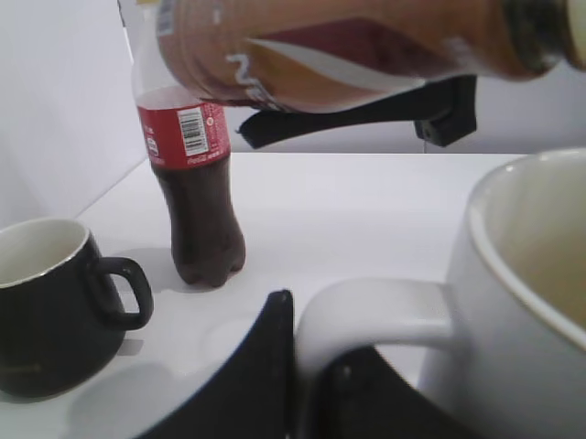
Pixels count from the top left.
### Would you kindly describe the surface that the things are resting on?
A plain white surface

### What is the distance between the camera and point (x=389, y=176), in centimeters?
53.9

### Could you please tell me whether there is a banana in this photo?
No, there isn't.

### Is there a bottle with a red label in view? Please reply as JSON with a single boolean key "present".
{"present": true}

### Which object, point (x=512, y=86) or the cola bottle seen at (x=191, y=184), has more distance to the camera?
point (x=512, y=86)

